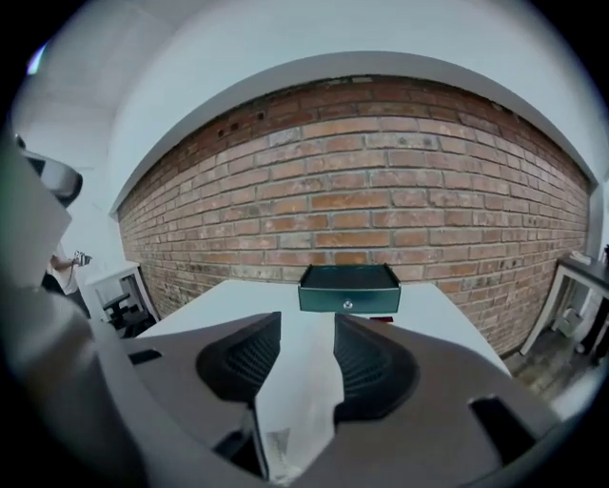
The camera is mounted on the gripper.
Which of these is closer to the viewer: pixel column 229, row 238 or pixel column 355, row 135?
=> pixel column 355, row 135
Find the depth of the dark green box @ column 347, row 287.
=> 332 millimetres
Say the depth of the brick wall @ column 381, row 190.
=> 382 millimetres
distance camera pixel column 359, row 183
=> 393 millimetres
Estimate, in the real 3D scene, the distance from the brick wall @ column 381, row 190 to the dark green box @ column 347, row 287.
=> 293 millimetres
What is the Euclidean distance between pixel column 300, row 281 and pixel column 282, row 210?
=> 243 millimetres
